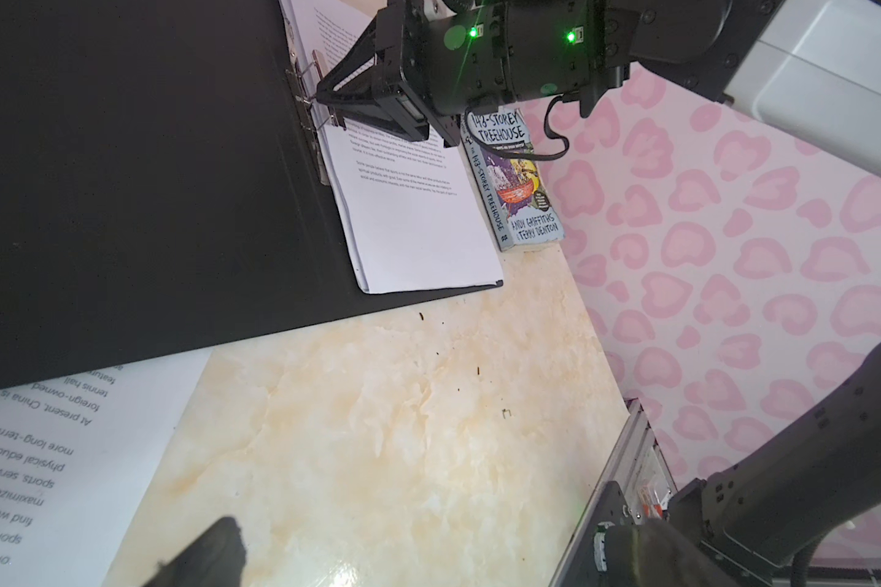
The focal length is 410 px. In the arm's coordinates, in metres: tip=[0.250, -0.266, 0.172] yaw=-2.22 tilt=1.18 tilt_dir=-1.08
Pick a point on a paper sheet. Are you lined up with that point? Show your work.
Paper sheet: pixel (7, 478)
Where the gripper would land if it went straight down: (180, 556)
Offset right in the image ≈ -0.070 m
Offset up in the image ≈ 0.024 m
Image right, in the arm's axes = (cos(yaw), sin(yaw)) = (cos(-2.22), sin(-2.22)) = (-0.605, -0.797)
Image up, in the arm's axes = (-sin(yaw), cos(yaw)) = (0.797, -0.605)
Move = offset right · image right + offset up · image up = -0.070 · (-0.605, -0.797) + 0.024 · (0.797, -0.605) = (0.061, 0.041) m
Target = tip + move = (0.250, -0.266) + (0.061, 0.041) = (0.311, -0.225) m
Length of the move = √(0.061² + 0.041²) = 0.073 m
Lined up (within 0.02 m)? 0.073 ≥ 0.02, so no
